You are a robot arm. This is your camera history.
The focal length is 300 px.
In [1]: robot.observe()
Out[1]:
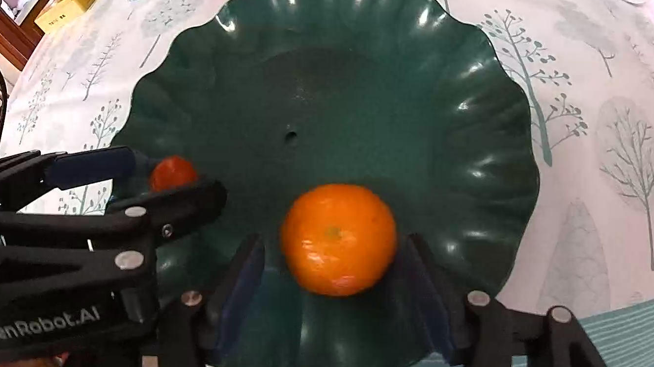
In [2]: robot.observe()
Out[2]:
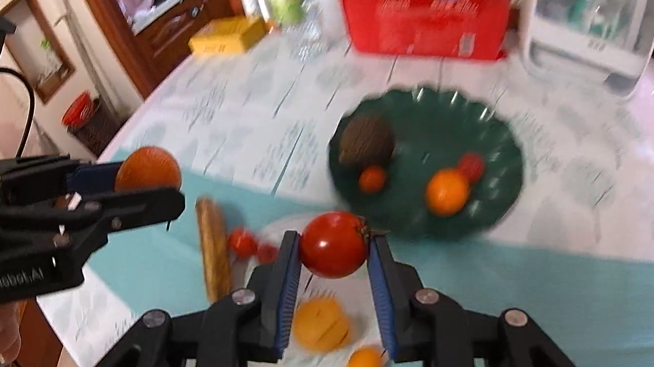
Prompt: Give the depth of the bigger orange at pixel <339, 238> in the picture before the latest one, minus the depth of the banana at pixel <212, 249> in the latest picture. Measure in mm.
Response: -185 millimetres.

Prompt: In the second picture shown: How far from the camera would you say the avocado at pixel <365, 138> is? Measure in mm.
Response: Roughly 333 millimetres.

